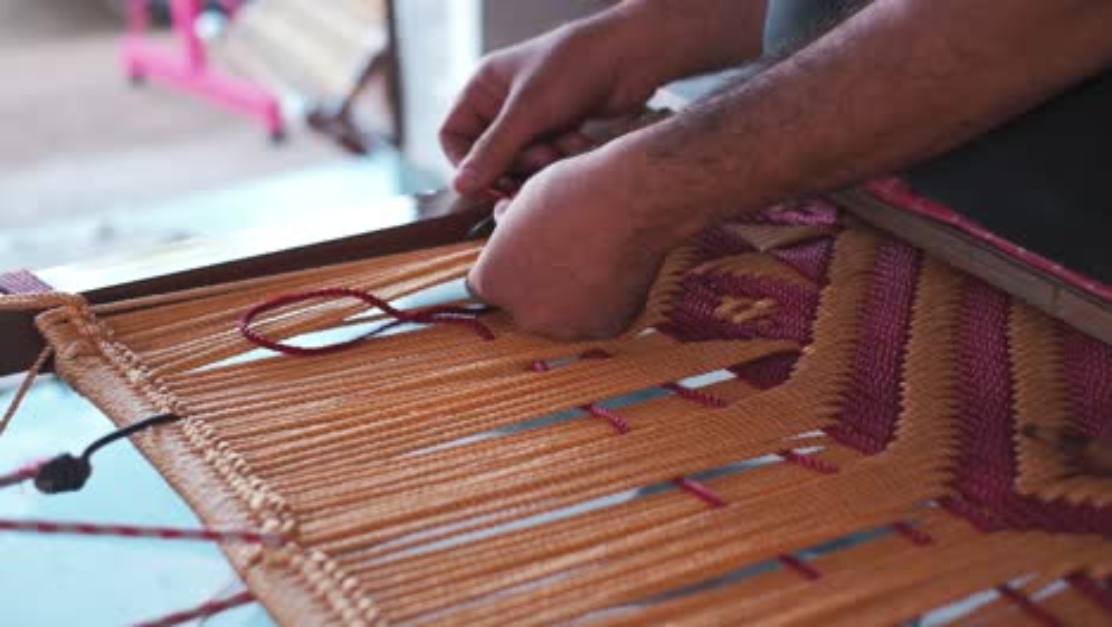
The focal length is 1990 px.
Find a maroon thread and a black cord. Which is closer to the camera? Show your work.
Maroon thread: pixel (369, 300), depth ≈ 111.8 cm
Black cord: pixel (81, 464), depth ≈ 96.4 cm
Comparison: 96.4 < 111.8
Answer: black cord
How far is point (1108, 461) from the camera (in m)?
0.950
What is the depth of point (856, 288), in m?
1.149
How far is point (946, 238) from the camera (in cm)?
116.5
